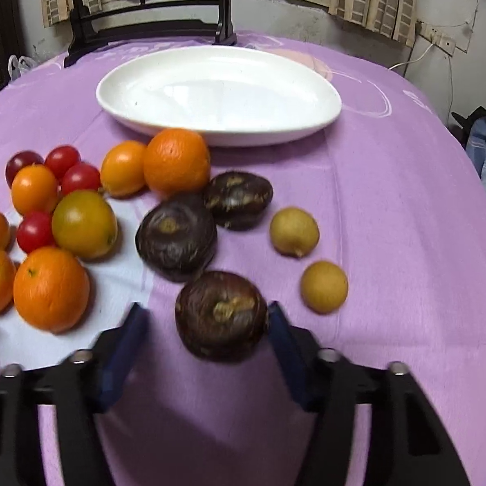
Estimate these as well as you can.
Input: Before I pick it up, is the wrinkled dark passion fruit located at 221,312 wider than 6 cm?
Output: No.
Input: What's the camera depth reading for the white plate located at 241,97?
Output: 23.9 cm.
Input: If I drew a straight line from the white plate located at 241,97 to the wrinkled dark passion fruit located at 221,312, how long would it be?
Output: 23.5 cm.
